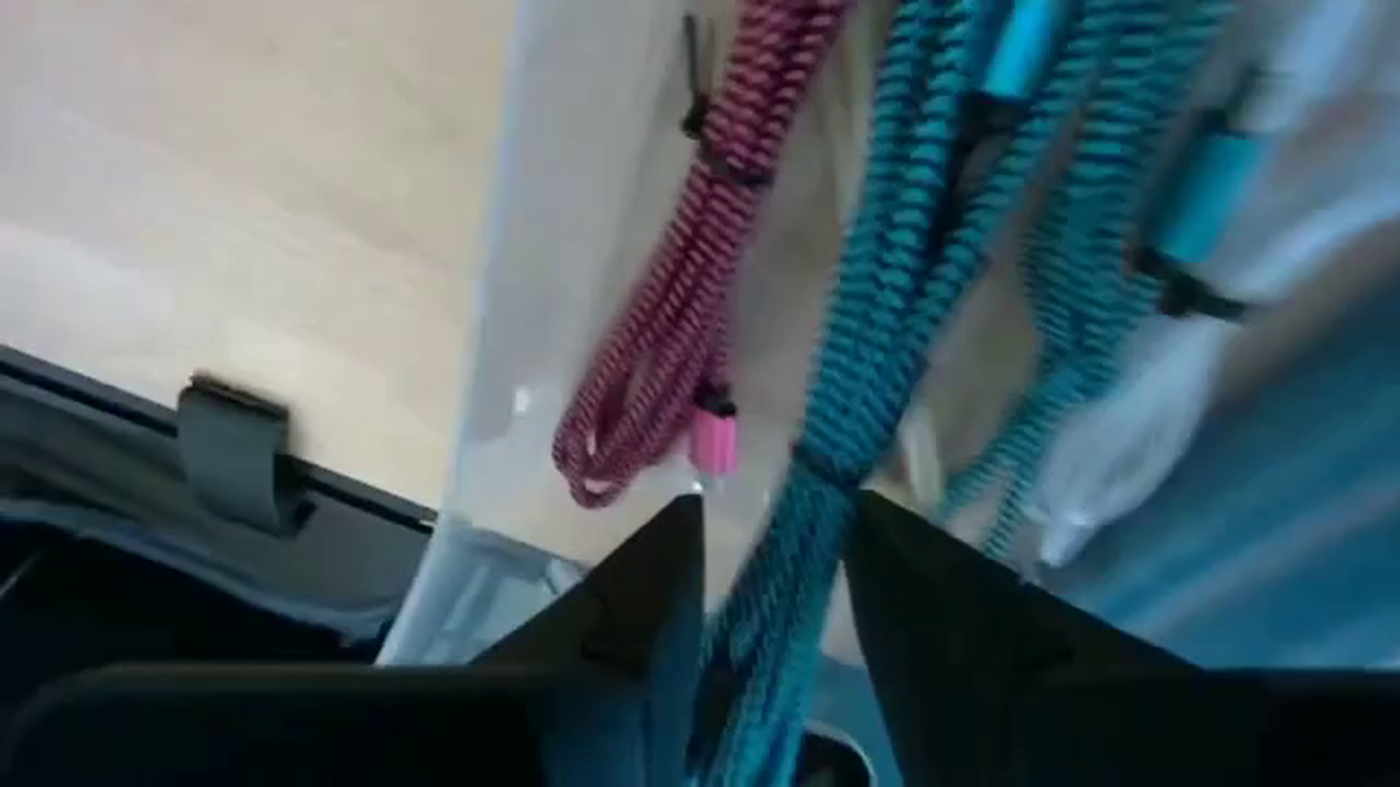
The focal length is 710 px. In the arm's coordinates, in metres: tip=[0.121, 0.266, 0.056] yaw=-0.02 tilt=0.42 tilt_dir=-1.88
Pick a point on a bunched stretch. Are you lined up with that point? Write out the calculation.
Bunched stretch: pixel (808, 492)
Spot straight below the gripper: (771, 520)
Offset right in the picture ≈ 0.005 m
Offset up in the picture ≈ 0.005 m
Picture right, in the arm's axes = (cos(yaw), sin(yaw)) = (cos(-0.02), sin(-0.02)) = (1.000, -0.020)
Picture up, in the arm's axes = (-sin(yaw), cos(yaw)) = (0.020, 1.000)
Move = offset right × picture right + offset up × picture up = 0.005 × (1.000, -0.020) + 0.005 × (0.020, 1.000) = (0.005, 0.005) m
Goal = tip + move = (0.121, 0.266) + (0.005, 0.005) = (0.126, 0.271) m
Distance to move = √(0.005² + 0.005²) = 0.007 m
Lined up (within 0.02 m)? 0.007 < 0.02, so yes
